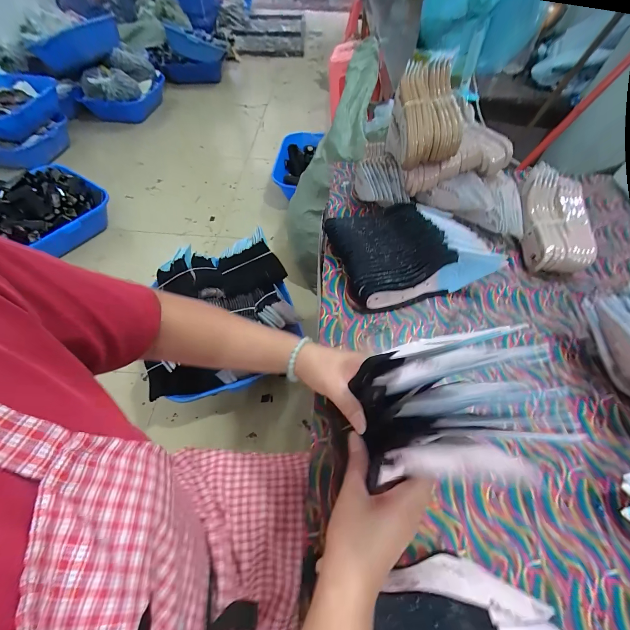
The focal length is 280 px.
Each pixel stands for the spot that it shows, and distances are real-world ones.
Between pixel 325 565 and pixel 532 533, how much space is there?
0.850 feet

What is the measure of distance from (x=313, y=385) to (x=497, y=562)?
0.904 feet

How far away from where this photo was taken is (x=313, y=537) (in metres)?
0.323

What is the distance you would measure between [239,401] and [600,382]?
998 mm

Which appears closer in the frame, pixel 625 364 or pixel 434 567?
pixel 434 567

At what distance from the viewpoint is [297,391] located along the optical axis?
1.083 meters

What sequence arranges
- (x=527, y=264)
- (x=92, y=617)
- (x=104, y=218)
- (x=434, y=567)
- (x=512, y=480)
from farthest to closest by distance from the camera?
(x=104, y=218) > (x=527, y=264) > (x=512, y=480) > (x=434, y=567) > (x=92, y=617)

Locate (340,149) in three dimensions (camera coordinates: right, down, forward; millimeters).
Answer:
(101, -652, 1123)

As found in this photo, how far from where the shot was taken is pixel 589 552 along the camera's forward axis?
318 mm

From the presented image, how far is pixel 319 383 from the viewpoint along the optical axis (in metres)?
0.328

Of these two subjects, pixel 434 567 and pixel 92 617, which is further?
pixel 434 567

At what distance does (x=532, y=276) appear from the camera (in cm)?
54.1

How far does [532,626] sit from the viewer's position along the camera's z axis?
0.262 m

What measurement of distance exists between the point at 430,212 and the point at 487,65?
95.9cm

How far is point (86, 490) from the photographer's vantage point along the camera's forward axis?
16.7 centimetres

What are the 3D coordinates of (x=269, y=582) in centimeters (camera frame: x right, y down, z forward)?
(-6.2, 36.8, 39.1)

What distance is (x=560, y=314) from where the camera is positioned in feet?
1.626

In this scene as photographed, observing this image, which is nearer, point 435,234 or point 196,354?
point 196,354

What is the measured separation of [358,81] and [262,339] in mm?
1322

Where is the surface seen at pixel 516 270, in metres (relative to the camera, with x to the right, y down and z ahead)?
(0.388, -0.086, 0.549)

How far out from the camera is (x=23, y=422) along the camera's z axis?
15.4 cm

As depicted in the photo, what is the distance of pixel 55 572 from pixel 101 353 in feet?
0.565

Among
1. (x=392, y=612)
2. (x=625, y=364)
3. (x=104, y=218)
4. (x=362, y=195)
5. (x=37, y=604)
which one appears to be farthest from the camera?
(x=104, y=218)
